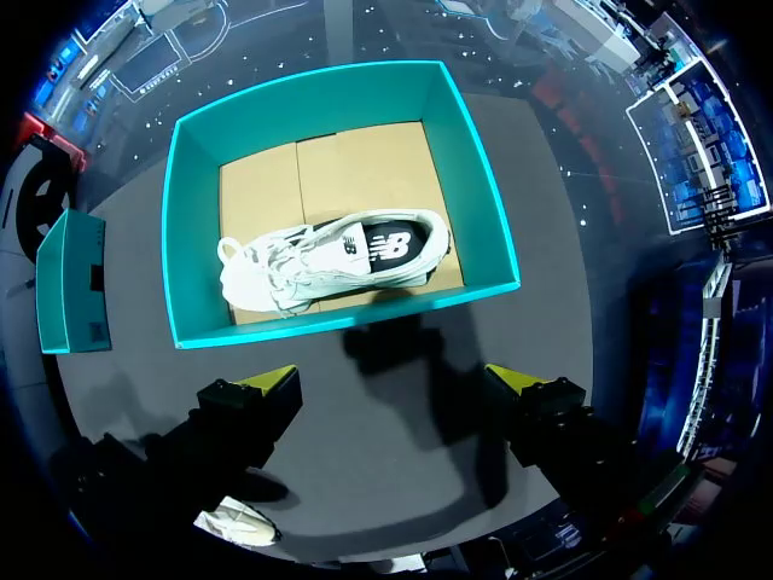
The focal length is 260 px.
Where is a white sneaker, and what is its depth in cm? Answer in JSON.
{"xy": [379, 248], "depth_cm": 30.5}
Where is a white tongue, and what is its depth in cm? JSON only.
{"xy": [344, 253], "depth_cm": 25.3}
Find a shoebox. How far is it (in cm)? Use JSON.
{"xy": [320, 145], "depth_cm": 35.7}
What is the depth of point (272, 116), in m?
0.278
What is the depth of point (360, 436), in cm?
34.0
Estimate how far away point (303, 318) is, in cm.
27.4
